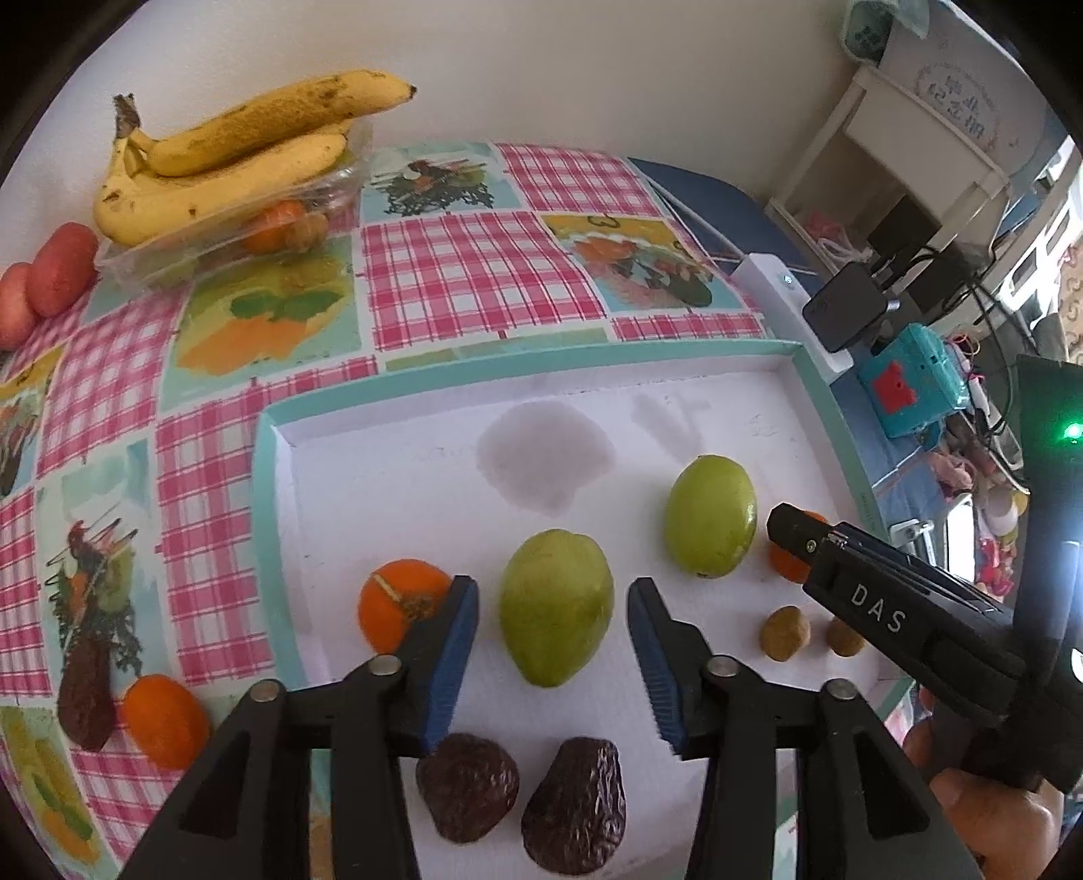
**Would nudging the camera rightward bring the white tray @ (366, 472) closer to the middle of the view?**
no

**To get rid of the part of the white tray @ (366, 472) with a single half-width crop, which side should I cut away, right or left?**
left

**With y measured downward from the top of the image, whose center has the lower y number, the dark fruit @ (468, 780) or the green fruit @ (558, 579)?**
the green fruit

